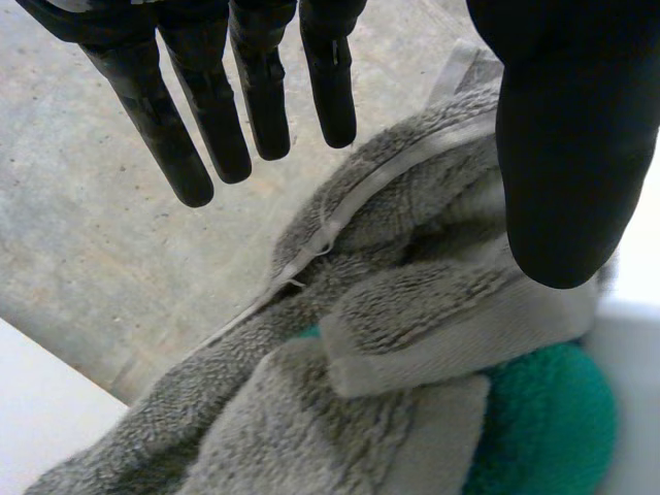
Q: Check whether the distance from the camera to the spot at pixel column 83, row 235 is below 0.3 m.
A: no
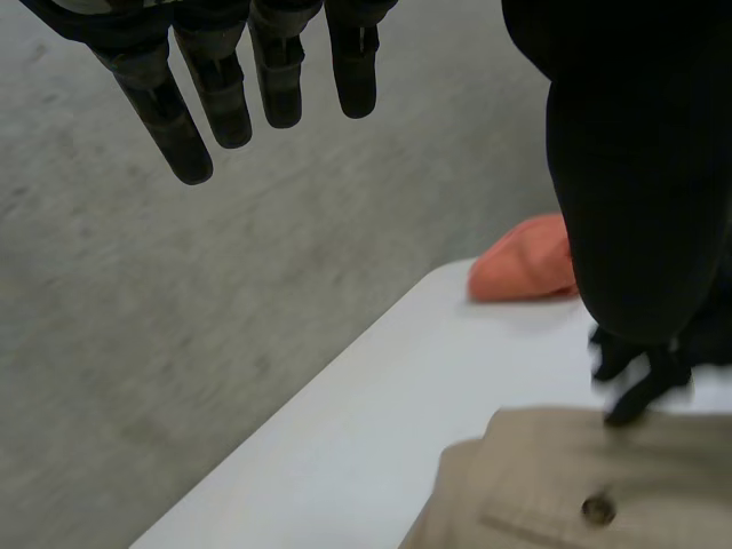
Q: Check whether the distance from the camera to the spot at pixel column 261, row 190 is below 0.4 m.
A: no
